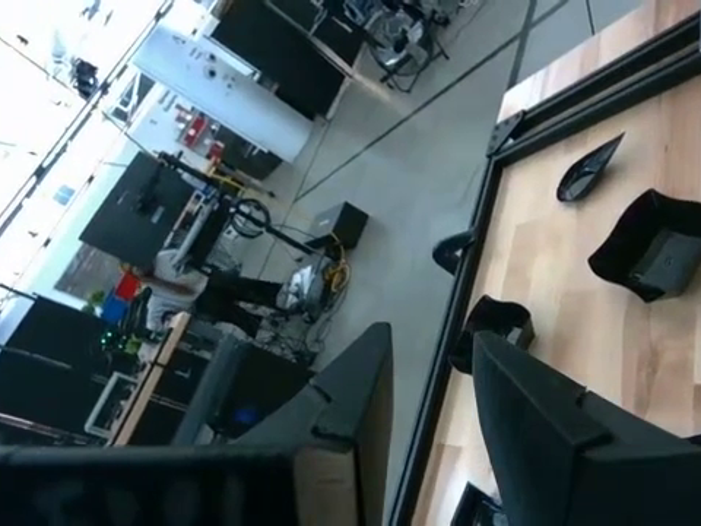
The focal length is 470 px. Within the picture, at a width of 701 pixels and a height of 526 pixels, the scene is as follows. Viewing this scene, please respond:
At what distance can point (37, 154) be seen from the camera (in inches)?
178.18

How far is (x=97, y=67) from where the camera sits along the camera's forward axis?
15.530 feet

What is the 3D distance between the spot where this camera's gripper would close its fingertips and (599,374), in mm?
350

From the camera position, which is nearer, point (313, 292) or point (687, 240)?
point (687, 240)

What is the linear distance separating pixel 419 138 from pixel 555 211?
3.126 meters

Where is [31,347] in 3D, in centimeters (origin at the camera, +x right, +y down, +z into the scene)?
(-251.4, 66.7, 393.5)

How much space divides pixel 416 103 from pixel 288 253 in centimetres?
170.8

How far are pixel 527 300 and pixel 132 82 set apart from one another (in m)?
5.392

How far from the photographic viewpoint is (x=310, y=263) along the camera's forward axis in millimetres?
3691

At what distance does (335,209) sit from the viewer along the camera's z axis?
3.654m

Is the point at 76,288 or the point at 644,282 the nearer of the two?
the point at 644,282

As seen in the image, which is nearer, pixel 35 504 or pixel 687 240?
pixel 35 504

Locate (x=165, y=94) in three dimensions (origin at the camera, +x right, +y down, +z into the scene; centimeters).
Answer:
(-191.7, -176.3, 511.6)

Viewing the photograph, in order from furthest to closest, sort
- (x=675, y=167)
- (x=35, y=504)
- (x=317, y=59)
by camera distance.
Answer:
(x=317, y=59) → (x=675, y=167) → (x=35, y=504)

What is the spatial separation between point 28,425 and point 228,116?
3378mm

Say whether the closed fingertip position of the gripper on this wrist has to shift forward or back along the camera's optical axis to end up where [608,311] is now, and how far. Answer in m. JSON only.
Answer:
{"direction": "forward", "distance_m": 0.302}

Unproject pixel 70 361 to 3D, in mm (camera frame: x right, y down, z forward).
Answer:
(-2270, 807, 4032)

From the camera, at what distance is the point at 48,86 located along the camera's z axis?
4.568m

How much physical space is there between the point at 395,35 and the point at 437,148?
168.7cm

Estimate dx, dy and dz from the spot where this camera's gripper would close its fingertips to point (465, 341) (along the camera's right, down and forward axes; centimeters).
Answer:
(10.7, 6.6, 40.3)

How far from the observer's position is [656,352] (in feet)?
1.161

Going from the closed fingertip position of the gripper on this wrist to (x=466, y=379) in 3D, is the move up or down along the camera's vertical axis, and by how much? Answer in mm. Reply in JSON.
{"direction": "down", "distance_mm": 113}

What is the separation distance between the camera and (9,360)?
152.31 inches

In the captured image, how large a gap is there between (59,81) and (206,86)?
1306 mm

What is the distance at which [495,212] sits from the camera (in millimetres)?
639

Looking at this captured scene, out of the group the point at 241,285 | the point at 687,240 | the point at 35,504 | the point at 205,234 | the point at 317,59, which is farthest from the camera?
the point at 317,59

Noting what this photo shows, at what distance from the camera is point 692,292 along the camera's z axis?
1.150 feet
